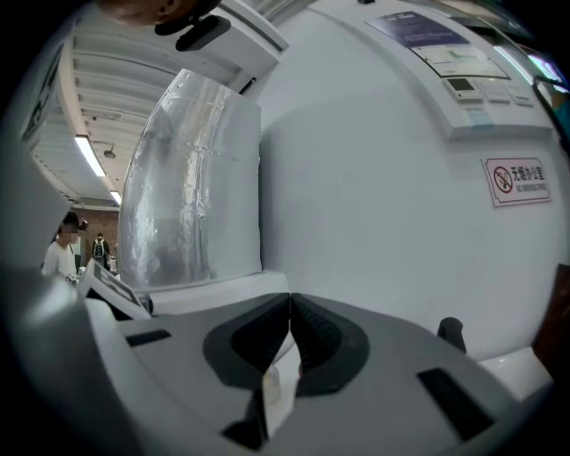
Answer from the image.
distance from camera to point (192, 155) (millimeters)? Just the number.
272

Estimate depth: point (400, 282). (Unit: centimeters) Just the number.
23.1

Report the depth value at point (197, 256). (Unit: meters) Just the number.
0.268

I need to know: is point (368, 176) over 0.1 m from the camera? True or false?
true

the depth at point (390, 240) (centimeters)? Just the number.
25.5

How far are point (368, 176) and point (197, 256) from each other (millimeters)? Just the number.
448

